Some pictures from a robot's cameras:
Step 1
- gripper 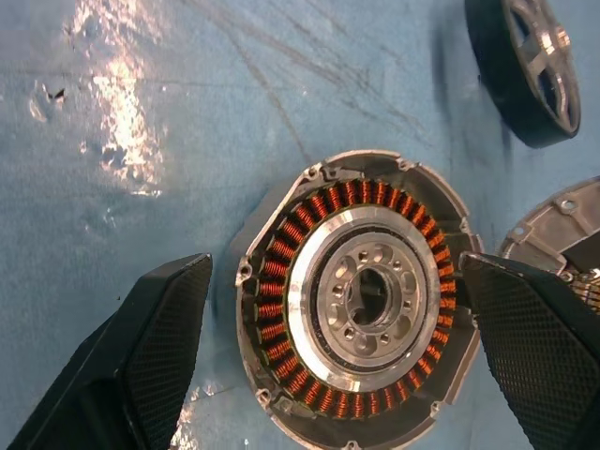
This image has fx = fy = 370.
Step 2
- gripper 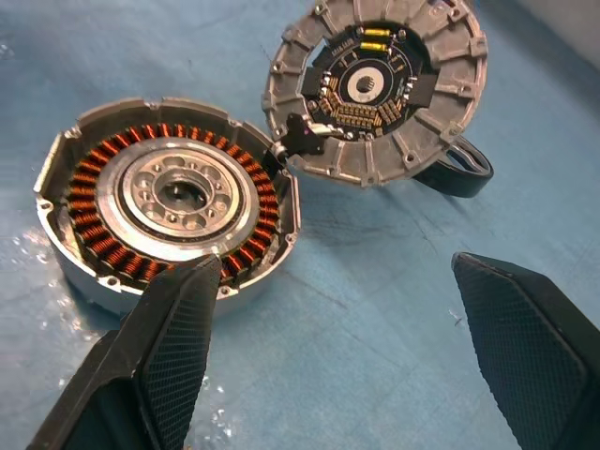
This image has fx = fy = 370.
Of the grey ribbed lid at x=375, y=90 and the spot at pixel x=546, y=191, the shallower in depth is the grey ribbed lid at x=375, y=90.
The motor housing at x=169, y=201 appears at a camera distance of 14.6 centimetres.
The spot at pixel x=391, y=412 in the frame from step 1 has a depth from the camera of 12.4 centimetres.
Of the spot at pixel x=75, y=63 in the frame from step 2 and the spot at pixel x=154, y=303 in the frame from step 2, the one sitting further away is the spot at pixel x=75, y=63 in the frame from step 2.
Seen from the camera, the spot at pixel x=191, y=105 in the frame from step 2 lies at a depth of 16.5 centimetres.
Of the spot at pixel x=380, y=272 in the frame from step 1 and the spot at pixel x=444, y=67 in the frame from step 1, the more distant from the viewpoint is the spot at pixel x=444, y=67 in the frame from step 1.
